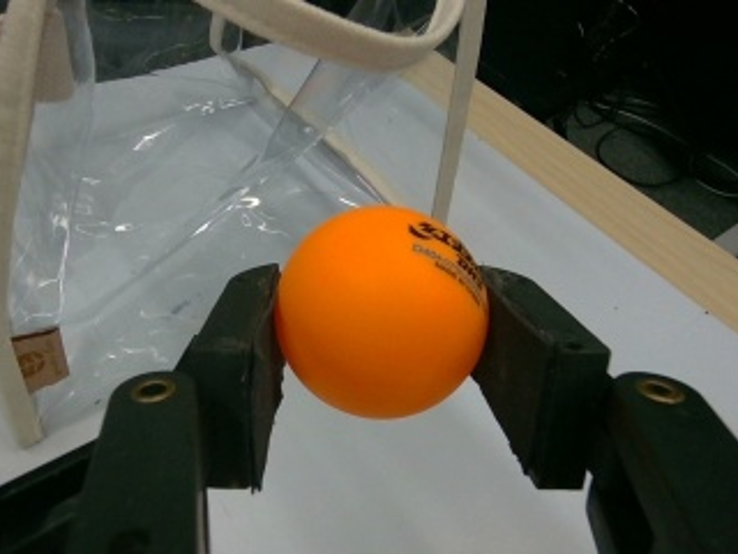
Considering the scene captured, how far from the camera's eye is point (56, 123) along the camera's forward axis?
1.139 feet

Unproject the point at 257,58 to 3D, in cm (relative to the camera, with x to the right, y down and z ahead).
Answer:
(-10.0, -19.3, 43.7)

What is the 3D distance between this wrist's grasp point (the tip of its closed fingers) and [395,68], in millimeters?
61

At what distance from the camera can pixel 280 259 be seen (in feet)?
0.990

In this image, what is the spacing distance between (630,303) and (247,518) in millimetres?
253

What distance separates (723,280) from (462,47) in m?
0.273

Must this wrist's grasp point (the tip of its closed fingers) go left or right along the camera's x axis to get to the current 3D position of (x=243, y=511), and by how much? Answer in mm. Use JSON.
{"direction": "left", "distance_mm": 55}

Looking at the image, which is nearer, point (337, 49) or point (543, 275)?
point (337, 49)

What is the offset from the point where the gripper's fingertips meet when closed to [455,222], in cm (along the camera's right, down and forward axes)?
(5.6, -4.3, 23.0)

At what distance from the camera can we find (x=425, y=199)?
0.351 meters

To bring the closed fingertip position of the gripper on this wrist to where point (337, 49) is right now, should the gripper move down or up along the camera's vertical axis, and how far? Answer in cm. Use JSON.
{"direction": "up", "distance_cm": 5.9}

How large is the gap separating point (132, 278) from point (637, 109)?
1.834 meters

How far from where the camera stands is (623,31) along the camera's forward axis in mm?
1641

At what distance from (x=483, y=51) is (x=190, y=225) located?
147.4cm

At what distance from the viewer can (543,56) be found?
1.476 meters

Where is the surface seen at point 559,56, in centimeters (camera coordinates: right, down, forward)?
(55.1, -64.2, 149.1)

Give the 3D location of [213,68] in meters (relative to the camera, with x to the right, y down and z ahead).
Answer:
(-0.132, -0.177, 0.416)

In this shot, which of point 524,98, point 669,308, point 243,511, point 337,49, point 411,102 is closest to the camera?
point 337,49

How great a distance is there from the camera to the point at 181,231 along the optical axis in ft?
0.994

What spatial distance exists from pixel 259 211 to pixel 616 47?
5.745ft

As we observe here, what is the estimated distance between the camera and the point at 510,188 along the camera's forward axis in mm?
374

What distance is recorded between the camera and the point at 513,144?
1.461 ft

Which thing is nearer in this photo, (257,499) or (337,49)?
(337,49)

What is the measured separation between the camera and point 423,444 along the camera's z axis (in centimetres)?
24.2

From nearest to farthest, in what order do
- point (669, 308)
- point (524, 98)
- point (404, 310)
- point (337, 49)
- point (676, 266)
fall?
1. point (404, 310)
2. point (337, 49)
3. point (669, 308)
4. point (676, 266)
5. point (524, 98)

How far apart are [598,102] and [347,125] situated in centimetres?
159.8
